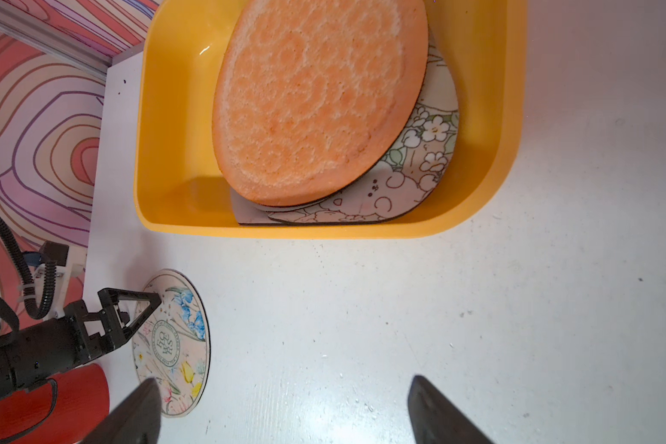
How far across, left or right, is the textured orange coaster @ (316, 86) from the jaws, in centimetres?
right 2.0
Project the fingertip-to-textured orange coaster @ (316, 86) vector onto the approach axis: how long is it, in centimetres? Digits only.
21.2
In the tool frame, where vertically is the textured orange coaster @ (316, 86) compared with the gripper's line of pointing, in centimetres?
up 7.9
